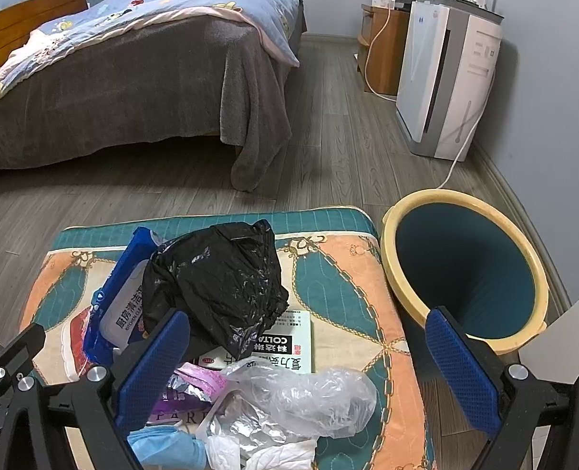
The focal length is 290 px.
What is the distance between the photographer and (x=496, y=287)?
1.281 feet

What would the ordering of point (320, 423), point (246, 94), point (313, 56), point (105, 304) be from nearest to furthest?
1. point (320, 423)
2. point (105, 304)
3. point (246, 94)
4. point (313, 56)

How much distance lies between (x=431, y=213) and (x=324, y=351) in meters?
0.27

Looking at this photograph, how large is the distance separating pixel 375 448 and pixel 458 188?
34.59 inches

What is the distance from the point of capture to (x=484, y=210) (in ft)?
1.27

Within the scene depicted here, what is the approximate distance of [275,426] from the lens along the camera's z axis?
215mm

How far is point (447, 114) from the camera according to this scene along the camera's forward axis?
33.11 inches

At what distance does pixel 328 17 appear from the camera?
7.898 ft

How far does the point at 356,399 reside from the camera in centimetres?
20.1

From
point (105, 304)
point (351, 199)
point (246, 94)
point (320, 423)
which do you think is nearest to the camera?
point (320, 423)

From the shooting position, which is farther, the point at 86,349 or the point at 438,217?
the point at 438,217

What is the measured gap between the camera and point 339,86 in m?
1.48

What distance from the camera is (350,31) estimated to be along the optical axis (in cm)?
249.4

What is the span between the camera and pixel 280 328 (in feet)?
0.92

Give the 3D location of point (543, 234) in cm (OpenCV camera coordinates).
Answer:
(68.7, 0.2, 57.5)

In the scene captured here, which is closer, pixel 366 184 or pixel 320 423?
pixel 320 423

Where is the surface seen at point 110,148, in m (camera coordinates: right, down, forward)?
(-0.751, -0.352, 1.022)

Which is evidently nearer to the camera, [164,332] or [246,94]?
[164,332]

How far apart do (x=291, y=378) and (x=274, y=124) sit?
2.480ft

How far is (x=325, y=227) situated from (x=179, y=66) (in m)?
0.60

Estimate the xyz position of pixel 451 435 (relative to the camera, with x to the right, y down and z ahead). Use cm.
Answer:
(28.2, 36.1, 37.2)

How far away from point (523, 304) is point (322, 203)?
1.868 ft

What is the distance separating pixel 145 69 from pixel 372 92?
47.60 inches
